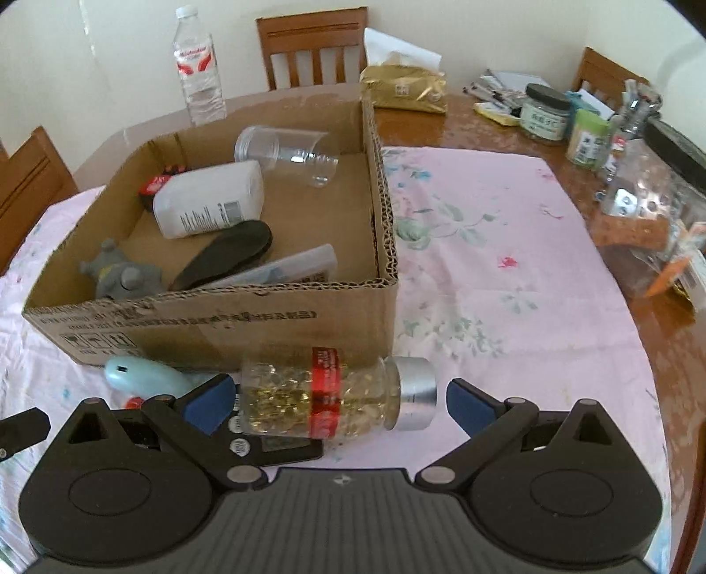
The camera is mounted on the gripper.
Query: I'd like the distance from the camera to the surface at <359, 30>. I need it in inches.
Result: 33.1in.
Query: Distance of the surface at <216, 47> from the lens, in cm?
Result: 89.2cm.
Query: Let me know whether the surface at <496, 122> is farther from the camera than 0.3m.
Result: Yes.
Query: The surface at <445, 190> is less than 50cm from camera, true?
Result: Yes.
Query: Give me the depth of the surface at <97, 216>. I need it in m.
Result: 0.228m.
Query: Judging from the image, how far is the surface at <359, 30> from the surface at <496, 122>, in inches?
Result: 32.0in.
